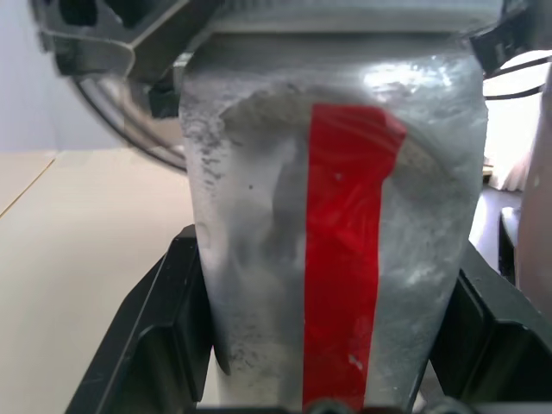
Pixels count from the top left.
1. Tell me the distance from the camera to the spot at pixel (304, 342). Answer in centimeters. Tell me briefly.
About 6.1 cm.
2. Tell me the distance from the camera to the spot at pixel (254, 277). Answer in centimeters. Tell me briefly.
About 5.8 cm.
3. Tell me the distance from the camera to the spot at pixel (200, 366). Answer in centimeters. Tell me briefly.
About 6.6 cm.
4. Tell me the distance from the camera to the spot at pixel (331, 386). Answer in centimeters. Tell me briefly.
About 6.4 cm.
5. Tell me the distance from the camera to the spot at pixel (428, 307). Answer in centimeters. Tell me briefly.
About 6.0 cm.
